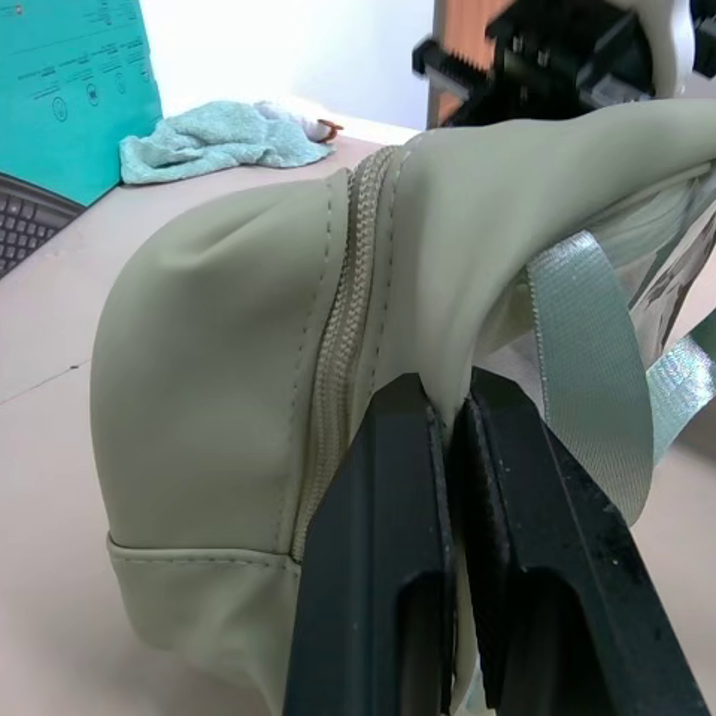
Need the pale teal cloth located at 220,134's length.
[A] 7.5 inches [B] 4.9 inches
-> A
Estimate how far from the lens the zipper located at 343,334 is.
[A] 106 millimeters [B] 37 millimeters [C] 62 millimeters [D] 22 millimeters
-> A
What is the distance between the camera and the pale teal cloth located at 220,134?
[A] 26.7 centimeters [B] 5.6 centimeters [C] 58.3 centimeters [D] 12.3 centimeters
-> C
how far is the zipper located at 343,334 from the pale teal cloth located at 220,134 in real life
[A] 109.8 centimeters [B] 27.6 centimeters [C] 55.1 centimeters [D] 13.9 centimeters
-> C
